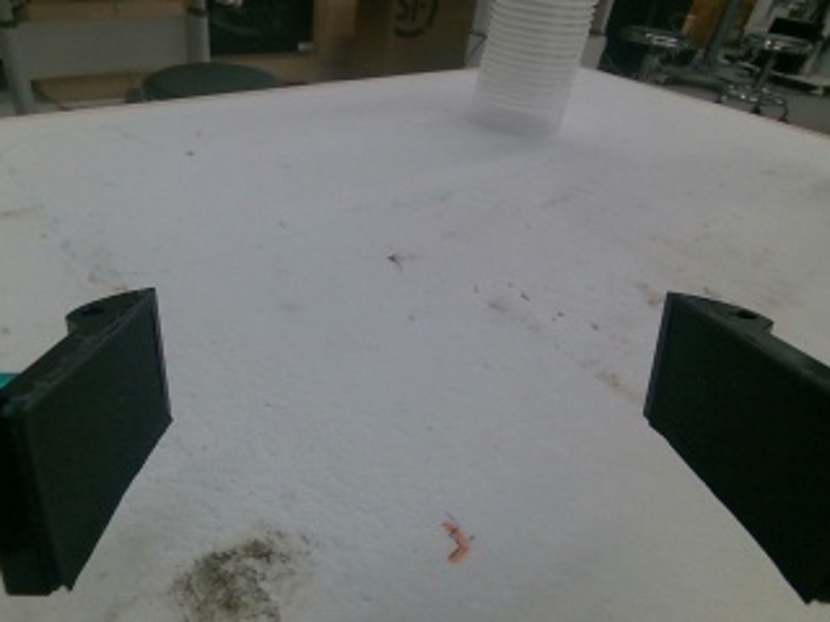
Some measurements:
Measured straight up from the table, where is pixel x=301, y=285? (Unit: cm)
Its height is 0.0 centimetres.
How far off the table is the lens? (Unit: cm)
The camera is at 12.7 centimetres.
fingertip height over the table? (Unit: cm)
The tips are 5.6 centimetres up.
